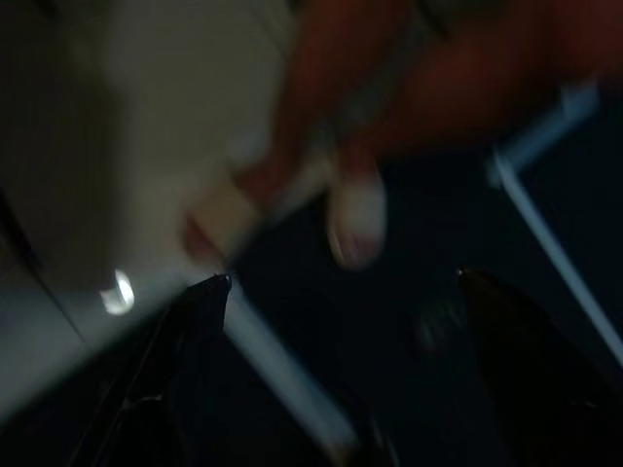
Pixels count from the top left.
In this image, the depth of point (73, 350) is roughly 607 millimetres.
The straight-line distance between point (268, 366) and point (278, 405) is 69 millimetres.
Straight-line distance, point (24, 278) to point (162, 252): 203 millimetres.
